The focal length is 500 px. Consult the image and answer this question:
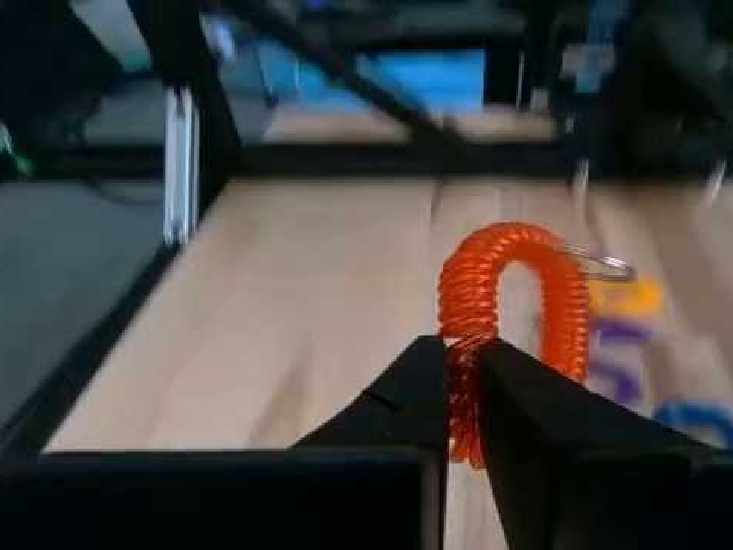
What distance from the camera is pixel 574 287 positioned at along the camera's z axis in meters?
0.115

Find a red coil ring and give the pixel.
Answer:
(513,298)

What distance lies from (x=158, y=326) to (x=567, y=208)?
0.357m

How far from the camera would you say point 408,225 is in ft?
1.454

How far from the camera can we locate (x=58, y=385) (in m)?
0.357

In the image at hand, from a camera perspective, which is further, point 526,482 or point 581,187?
point 581,187

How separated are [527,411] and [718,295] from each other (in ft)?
1.165

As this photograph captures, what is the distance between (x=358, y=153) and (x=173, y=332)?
0.244 metres

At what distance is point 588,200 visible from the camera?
43.2cm

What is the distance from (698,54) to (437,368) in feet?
0.945

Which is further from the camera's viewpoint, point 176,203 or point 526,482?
point 176,203

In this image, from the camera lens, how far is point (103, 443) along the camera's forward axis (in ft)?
1.045

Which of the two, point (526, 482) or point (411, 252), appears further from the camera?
point (411, 252)

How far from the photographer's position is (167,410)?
1.093 ft

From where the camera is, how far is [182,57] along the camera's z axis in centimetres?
43.9

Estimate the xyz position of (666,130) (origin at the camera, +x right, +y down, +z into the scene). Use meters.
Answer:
(0.259, -0.125, 0.408)

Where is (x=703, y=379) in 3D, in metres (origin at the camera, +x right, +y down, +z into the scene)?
(0.209, 0.065, 0.291)

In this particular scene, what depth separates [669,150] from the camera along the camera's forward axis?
0.417 metres
